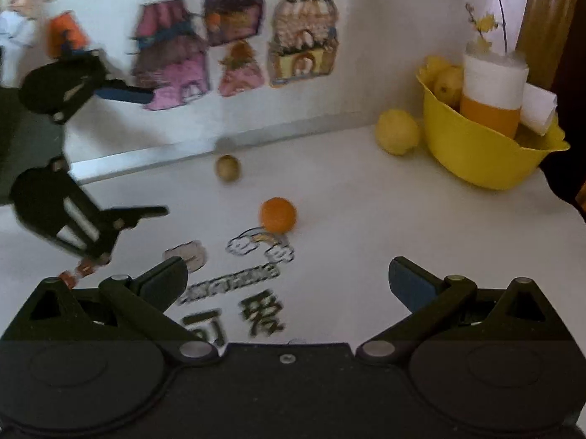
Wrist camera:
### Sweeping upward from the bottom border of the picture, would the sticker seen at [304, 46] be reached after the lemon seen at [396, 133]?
Yes

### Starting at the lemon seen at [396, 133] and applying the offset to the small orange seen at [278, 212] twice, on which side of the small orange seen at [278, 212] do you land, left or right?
Left

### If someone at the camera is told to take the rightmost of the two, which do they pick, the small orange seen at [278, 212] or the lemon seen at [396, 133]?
The lemon

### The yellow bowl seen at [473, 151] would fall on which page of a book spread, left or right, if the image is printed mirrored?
Left

